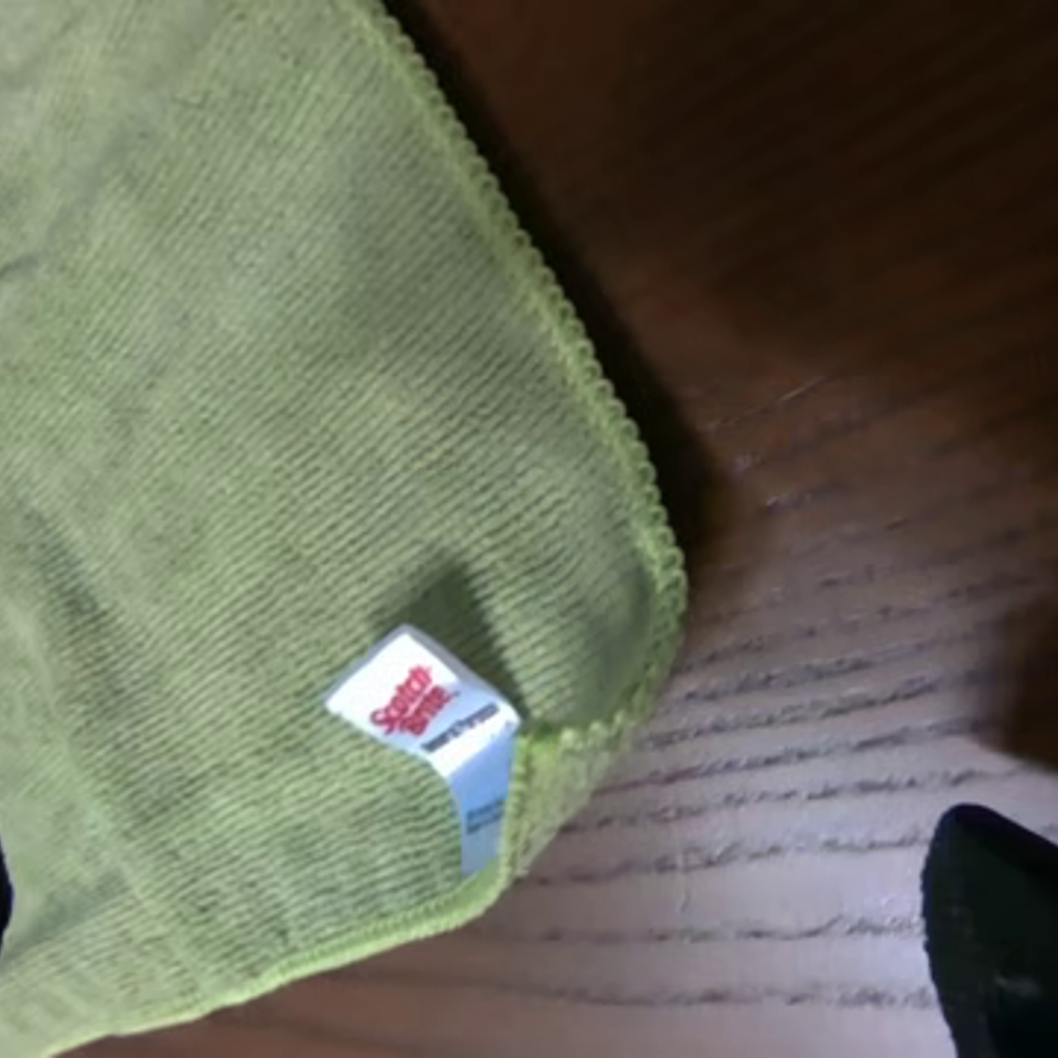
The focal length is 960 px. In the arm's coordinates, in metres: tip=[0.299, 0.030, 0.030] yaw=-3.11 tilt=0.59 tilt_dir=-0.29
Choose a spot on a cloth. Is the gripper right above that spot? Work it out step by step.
Cloth: at (80, 395)
Going straight down, the gripper lands at: (536, 796)
Offset right in the picture ≈ -0.112 m
Offset up in the picture ≈ 0.036 m
Picture right, in the arm's axes = (cos(yaw), sin(yaw)) = (cos(-3.11), sin(-3.11)) = (-1.000, -0.032)
Picture up, in the arm's axes = (-sin(yaw), cos(yaw)) = (0.032, -1.000)
Move = offset right * picture right + offset up * picture up = -0.112 * (-1.000, -0.032) + 0.036 * (0.032, -1.000) = (0.113, -0.032) m
Goal = tip + move = (0.299, 0.030) + (0.113, -0.032) = (0.412, -0.002) m
Distance to move = sqrt(0.113^2 + (-0.032)^2) = 0.117 m
Lined up (within 0.02 m)? 0.117 >= 0.02, so no
